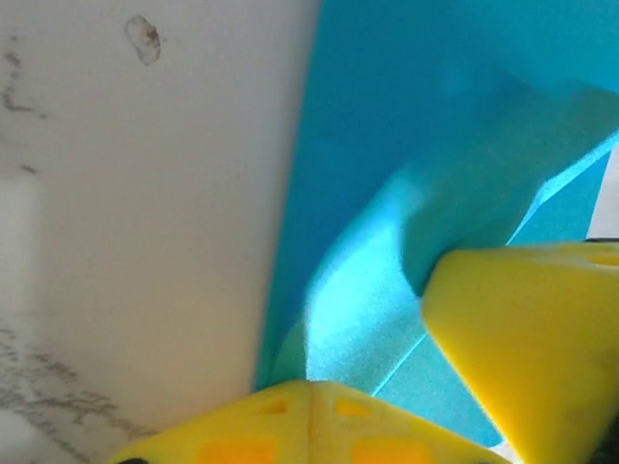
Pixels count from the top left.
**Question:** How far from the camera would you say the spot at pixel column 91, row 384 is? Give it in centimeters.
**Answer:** 6.7 cm

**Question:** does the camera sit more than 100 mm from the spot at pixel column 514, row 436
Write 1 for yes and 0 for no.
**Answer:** 0

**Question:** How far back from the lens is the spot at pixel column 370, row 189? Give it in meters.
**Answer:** 0.086 m

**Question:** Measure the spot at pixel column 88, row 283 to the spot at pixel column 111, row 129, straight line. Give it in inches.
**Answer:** 0.8 in

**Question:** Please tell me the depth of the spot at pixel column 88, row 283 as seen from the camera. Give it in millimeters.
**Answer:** 64 mm

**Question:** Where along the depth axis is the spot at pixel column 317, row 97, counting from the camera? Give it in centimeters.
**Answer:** 7.6 cm

